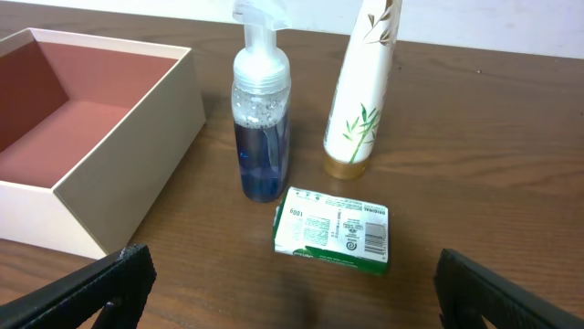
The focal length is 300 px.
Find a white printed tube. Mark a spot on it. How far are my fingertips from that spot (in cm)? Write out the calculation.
Where the fingertips would meet: pixel (288, 272), depth ≈ 9.5 cm
White printed tube: pixel (361, 85), depth ≈ 23.1 cm
Forward = object depth - fingertip depth = 23.1 - 9.5 = 13.6 cm
Right of the fingertips ≈ 5.7 cm
Down from the fingertips ≈ -9.6 cm
Distance = √(forward² + right² + down²) = √(13.6² + 5.7² + (-9.6)²) = 17.6 cm
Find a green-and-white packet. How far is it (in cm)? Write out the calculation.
Position in the image: (331, 228)
Edge pixels: (275, 216), (388, 241)
Span in the image = √((388 - 275)² + (241 - 216)²) = 116 px
Real span ≈ 9.0 cm
Distance = focal length × real span / span in the image = 300 × 9.0 / 116 = 23.3 cm
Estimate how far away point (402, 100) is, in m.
0.408
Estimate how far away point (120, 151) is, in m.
0.216
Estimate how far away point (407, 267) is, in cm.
24.0
